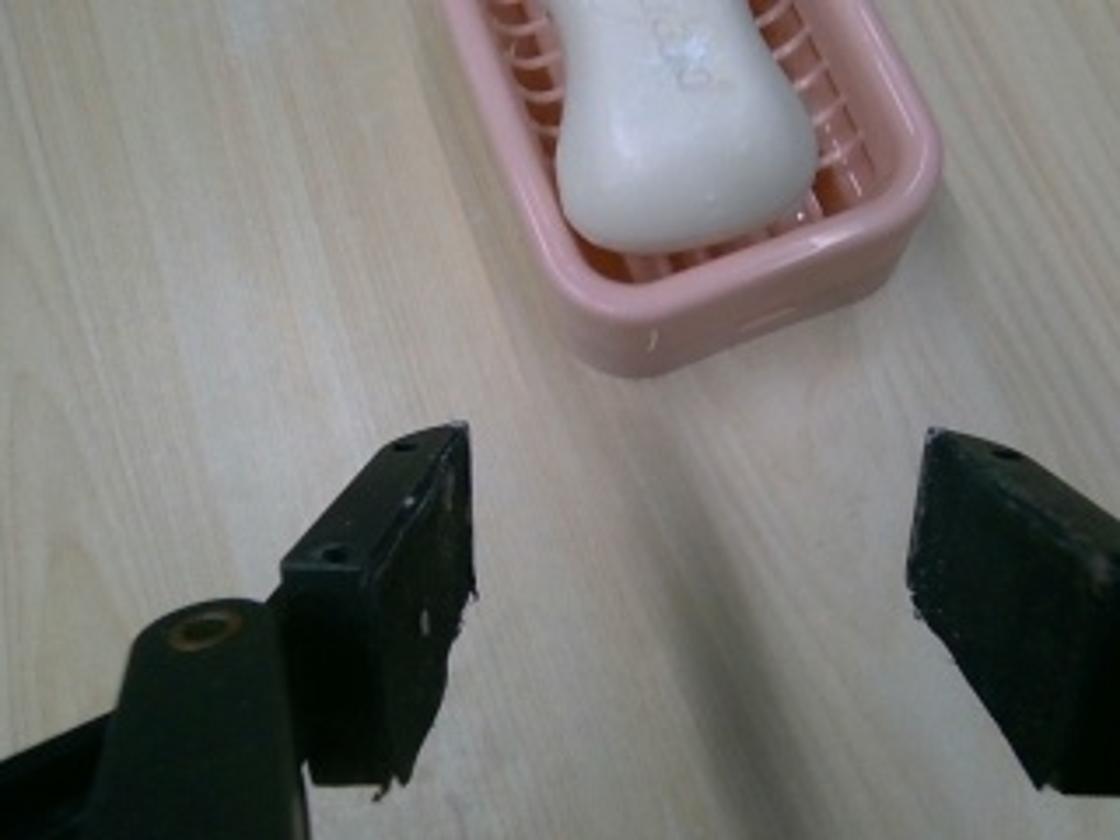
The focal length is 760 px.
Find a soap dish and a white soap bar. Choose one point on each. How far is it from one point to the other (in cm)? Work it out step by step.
Soap dish: at (652, 309), depth ≈ 14.7 cm
White soap bar: at (684, 134), depth ≈ 13.9 cm
Offset in the image plane ≈ 3.1 cm
Depth offset = 14.7 - 13.9 = 0.8 cm
Total distance = √(offset in the image plane² + depth offset²) = √(3.1² + 0.8²) = 3.2 cm
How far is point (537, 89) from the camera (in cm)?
16.9
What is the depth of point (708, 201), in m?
0.142
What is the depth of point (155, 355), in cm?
18.6
